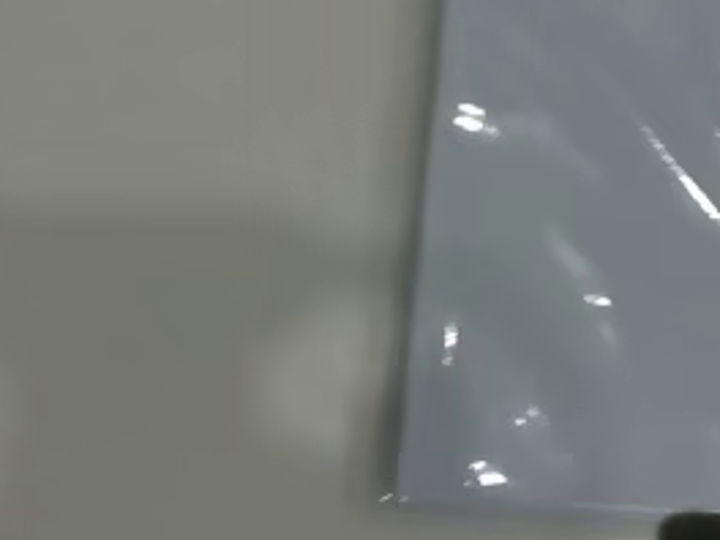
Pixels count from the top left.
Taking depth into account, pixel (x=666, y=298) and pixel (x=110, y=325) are 4.9 in apart.
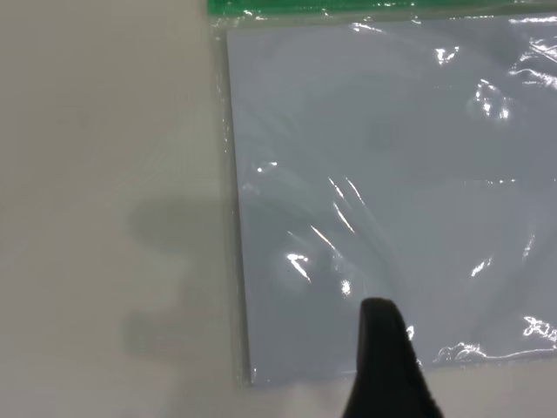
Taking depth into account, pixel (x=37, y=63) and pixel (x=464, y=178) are 10.7 in apart.
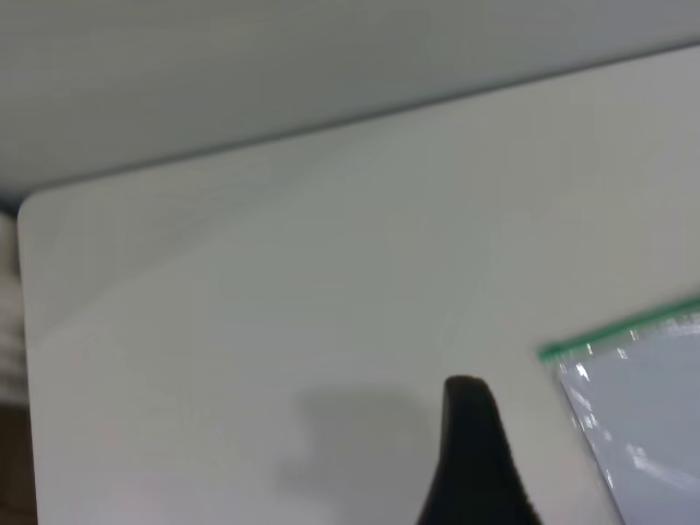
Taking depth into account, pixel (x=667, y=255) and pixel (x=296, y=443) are 15.2 in apart.
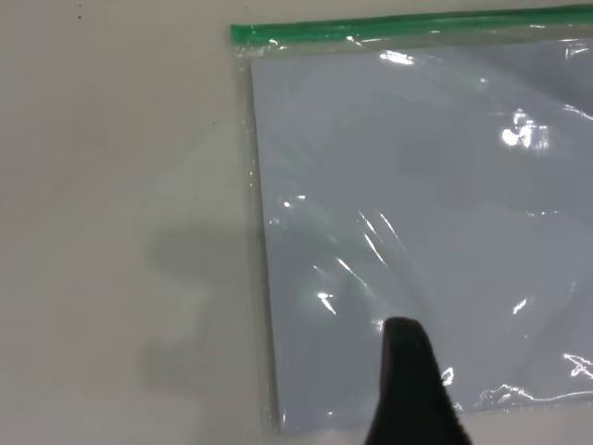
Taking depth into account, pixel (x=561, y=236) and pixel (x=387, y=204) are 4.2 in apart.
